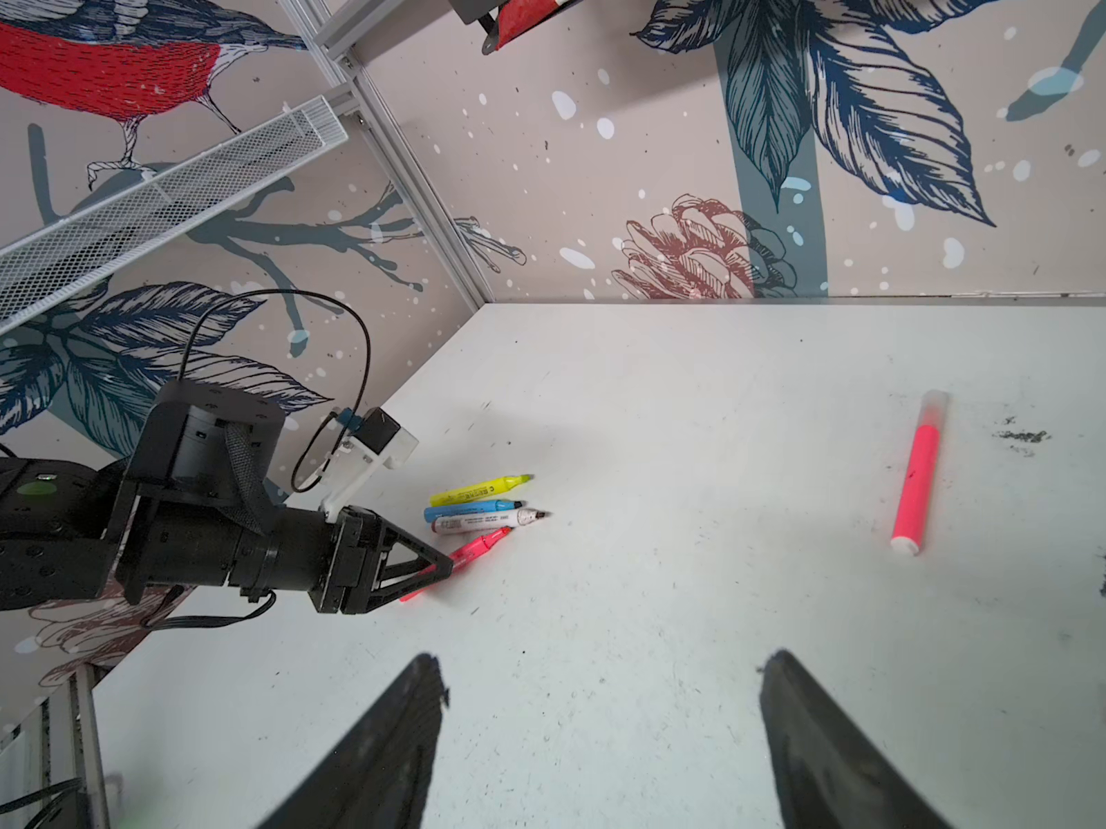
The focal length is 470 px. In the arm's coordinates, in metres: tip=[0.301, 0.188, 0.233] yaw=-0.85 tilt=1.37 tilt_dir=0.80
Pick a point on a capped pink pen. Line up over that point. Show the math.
Capped pink pen: at (917, 474)
Where the gripper would land: below the picture
Offset right in the picture: about 0.159 m
Offset up in the picture: about 0.177 m
Picture right, in the arm's axes = (cos(yaw), sin(yaw)) = (cos(-0.85), sin(-0.85)) = (0.660, -0.751)
Picture up, in the arm's axes = (-sin(yaw), cos(yaw)) = (0.751, 0.660)
Move = offset right * picture right + offset up * picture up = 0.159 * (0.660, -0.751) + 0.177 * (0.751, 0.660) = (0.238, -0.003) m
Goal = tip + move = (0.301, 0.188) + (0.238, -0.003) = (0.539, 0.185) m
Distance to move = sqrt(0.238^2 + (-0.003)^2) = 0.238 m
Lined up to begin with (within 0.02 m)? 0.238 >= 0.02, so no
